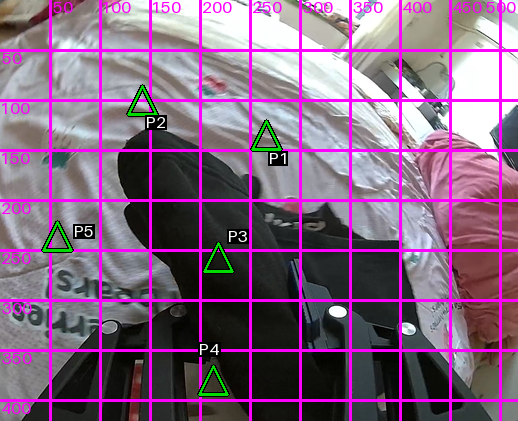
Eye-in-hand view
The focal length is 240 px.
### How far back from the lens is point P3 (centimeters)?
7.8

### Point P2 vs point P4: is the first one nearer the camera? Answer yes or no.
No

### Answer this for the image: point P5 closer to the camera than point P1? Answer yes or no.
Yes

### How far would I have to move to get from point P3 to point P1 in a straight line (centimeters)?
30.7

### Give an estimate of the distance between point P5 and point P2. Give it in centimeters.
20.2

